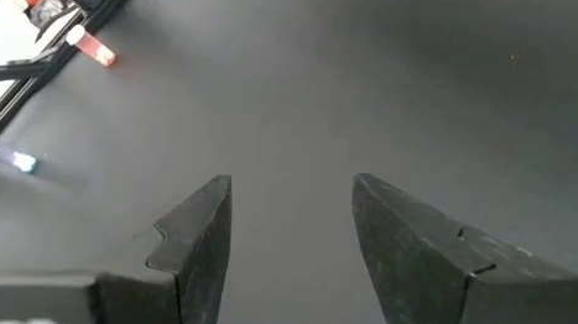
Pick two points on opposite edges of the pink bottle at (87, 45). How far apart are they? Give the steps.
Real span ≈ 6.2 cm
Opposite edges: (71, 31), (109, 64)
Span in pixels = √((109 - 71)² + (64 - 31)²) = 50 px
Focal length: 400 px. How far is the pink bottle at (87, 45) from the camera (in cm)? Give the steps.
Depth = focal length × real span / span in pixels = 400 × 6.2 / 50 = 49.6 cm
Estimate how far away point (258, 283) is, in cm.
27.0
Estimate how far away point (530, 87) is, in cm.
23.5
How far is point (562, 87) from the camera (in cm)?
22.5
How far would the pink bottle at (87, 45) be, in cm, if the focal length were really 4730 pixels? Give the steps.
Depth = focal length × real span / span in pixels = 4730 × 6.2 / 50 = 586.5 cm
